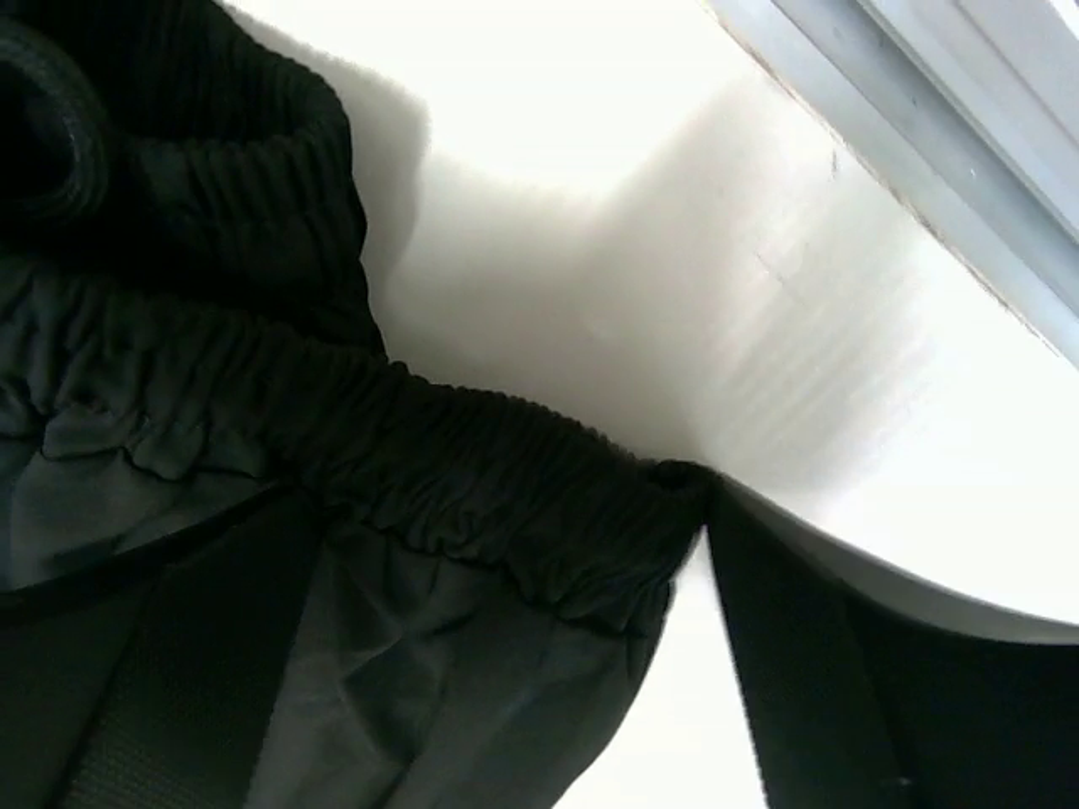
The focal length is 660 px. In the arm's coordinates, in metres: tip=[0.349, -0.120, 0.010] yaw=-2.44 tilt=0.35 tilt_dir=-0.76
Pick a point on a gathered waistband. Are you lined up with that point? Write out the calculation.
Gathered waistband: pixel (489, 481)
Going straight down, the gripper lands at: (510, 482)
Gap right in the picture ≈ -0.003 m
Gap up in the picture ≈ 0.012 m
Picture right, in the arm's axes = (cos(yaw), sin(yaw)) = (cos(-2.44), sin(-2.44)) = (-0.764, -0.645)
Picture up, in the arm's axes = (-sin(yaw), cos(yaw)) = (0.645, -0.764)
Move = gap right × picture right + gap up × picture up = -0.003 × (-0.764, -0.645) + 0.012 × (0.645, -0.764) = (0.010, -0.007) m
New position = tip + move = (0.349, -0.120) + (0.010, -0.007) = (0.359, -0.127) m
Length of the move = √(0.010² + (-0.007)²) = 0.012 m
Lined up (within 0.02 m)? 0.012 < 0.02, so yes
